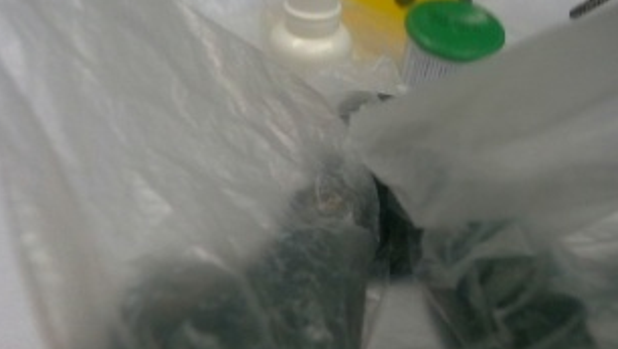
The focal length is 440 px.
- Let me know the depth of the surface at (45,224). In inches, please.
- Looks like 6.1 in.
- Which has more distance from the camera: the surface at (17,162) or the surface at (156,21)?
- I'd go with the surface at (156,21).
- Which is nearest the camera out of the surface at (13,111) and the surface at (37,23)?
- The surface at (13,111) is the nearer one.
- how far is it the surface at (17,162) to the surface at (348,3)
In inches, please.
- roughly 6.9 in
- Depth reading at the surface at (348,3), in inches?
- Its depth is about 9.7 in.
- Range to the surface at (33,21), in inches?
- Roughly 8.7 in.
